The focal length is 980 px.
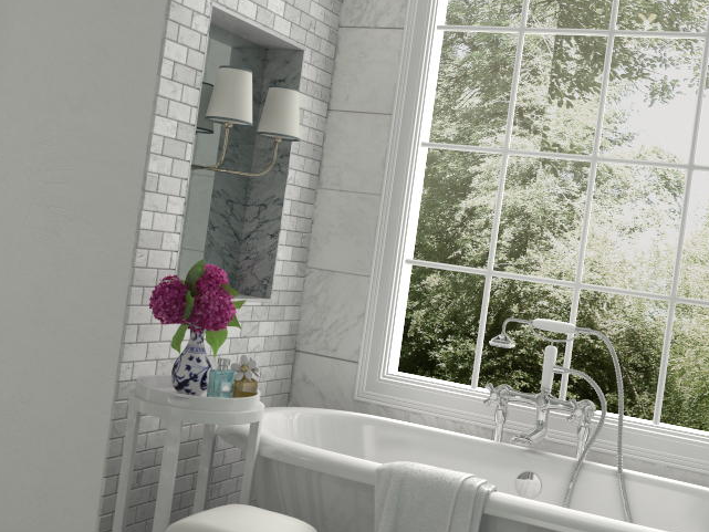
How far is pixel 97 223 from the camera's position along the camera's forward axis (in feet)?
11.5

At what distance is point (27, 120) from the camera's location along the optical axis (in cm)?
367

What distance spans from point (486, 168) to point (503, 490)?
20.0ft

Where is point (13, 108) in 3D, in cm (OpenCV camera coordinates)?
(-128, -59, 371)

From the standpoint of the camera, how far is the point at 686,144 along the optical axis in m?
8.67

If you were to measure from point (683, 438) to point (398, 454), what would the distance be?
110 cm

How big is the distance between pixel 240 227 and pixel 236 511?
1.62 meters

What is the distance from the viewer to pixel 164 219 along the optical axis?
139 inches

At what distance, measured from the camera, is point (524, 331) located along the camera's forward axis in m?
9.27

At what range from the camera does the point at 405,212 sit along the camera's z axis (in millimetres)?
4293

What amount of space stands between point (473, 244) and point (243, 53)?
565 centimetres

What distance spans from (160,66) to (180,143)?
292mm

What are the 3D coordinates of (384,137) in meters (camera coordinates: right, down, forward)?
(0.13, -0.57, 4.36)

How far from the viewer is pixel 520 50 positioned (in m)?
4.12

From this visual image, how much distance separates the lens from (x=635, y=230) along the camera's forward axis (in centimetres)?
884

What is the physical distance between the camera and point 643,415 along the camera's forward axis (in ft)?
28.7

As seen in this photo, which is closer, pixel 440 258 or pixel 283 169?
pixel 283 169

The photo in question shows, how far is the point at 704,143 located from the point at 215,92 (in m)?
6.11

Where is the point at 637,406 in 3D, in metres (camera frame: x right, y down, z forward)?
(2.55, 1.26, 8.78)

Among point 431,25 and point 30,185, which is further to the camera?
point 431,25

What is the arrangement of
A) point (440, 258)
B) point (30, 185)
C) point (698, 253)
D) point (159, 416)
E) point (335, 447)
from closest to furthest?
1. point (159, 416)
2. point (30, 185)
3. point (335, 447)
4. point (698, 253)
5. point (440, 258)

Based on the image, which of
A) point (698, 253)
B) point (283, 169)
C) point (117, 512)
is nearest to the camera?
point (117, 512)

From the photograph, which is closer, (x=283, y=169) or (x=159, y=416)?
(x=159, y=416)
